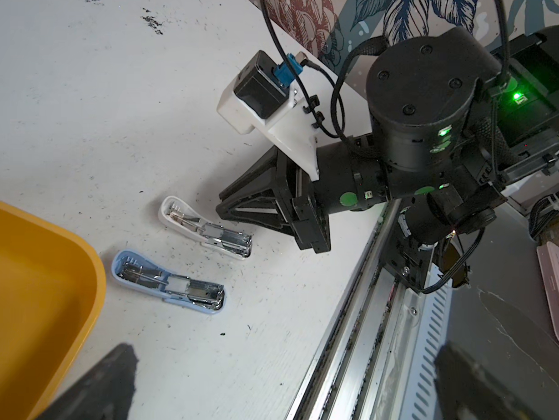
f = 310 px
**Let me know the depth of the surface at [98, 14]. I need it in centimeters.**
46.1 cm

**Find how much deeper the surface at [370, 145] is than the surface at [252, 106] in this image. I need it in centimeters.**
3.3 cm

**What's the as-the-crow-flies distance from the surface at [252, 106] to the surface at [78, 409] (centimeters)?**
17.7 cm

